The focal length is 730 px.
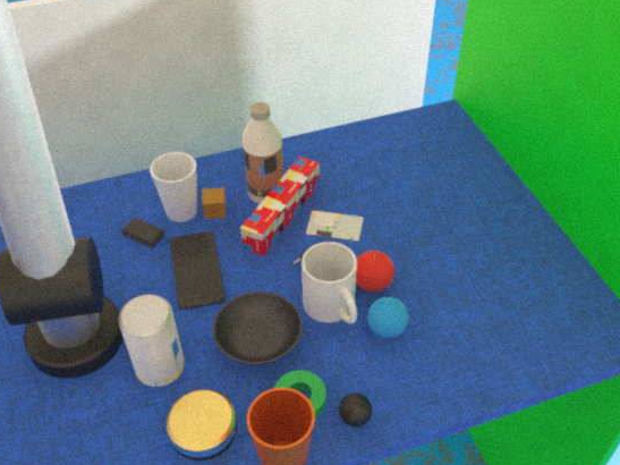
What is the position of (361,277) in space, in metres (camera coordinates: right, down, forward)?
(0.074, 0.065, 1.054)

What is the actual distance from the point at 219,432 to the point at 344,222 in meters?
0.426

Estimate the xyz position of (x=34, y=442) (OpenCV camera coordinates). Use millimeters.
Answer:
(-347, 265, 923)

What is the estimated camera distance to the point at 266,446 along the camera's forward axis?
0.801 m

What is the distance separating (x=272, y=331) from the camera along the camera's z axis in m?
1.032

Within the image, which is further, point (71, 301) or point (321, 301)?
point (321, 301)

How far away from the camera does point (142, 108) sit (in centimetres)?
136.6

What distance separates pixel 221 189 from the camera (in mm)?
1190

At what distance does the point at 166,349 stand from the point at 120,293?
0.200m

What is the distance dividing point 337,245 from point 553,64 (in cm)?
42.8

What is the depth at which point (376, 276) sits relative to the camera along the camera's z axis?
41.16 inches

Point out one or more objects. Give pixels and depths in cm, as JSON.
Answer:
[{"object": "mug", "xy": [329, 294], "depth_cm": 99.9}, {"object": "ball", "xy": [388, 316], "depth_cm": 98.9}, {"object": "cup", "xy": [176, 192], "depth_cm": 113.0}]

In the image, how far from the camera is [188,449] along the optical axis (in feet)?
2.888

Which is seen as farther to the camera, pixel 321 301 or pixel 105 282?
pixel 105 282

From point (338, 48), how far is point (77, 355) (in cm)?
78.0

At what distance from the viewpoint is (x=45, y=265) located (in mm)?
880

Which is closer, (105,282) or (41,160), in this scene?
(41,160)

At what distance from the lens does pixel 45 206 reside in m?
0.847
